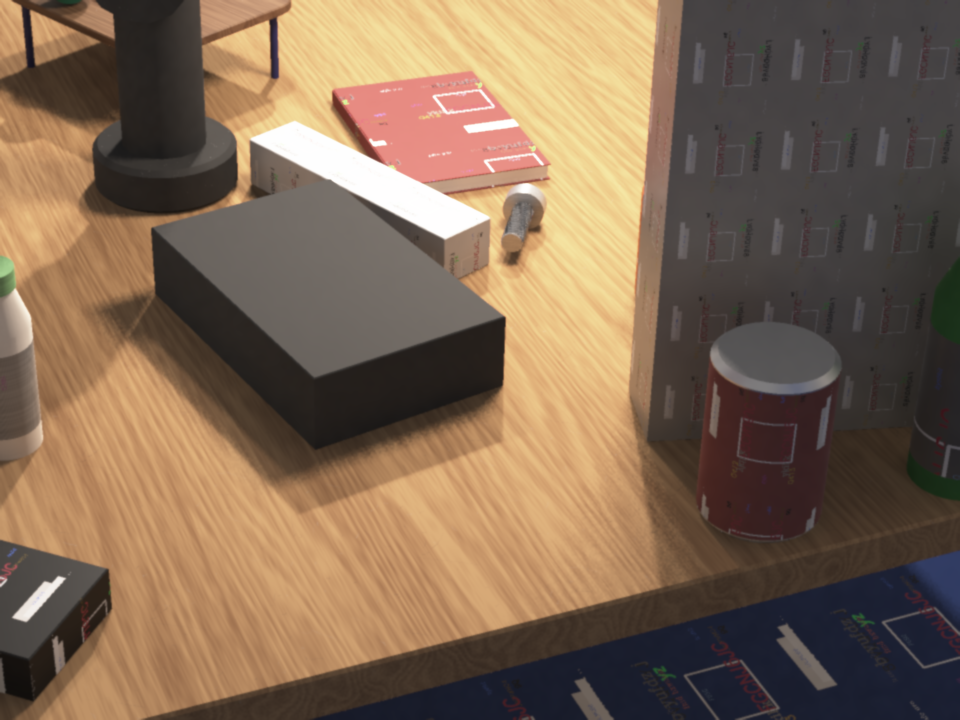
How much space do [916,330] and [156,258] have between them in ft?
1.655

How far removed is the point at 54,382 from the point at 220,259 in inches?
5.26

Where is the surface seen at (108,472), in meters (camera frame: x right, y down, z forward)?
(-0.223, 0.067, 1.273)

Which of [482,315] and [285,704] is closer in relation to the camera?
[285,704]

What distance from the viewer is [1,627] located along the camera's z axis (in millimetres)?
1104

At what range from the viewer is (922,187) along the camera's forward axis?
48.94 inches

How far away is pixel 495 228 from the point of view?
154.2 centimetres

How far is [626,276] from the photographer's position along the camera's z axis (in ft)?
4.882

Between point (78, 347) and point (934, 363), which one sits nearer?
point (934, 363)

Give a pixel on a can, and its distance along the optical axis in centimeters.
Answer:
(767, 431), 118.5 centimeters

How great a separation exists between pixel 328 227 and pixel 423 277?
9.1 centimetres

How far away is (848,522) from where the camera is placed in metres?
1.250

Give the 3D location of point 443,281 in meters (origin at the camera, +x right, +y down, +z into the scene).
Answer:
(-0.024, -0.051, 1.371)

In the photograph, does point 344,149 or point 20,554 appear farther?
point 344,149

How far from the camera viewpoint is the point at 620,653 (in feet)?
6.967

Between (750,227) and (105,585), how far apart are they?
423 mm

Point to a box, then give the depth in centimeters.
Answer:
[376, 190], 150.6 centimeters

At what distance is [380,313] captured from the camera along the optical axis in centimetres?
133.5

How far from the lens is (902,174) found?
123.6 cm
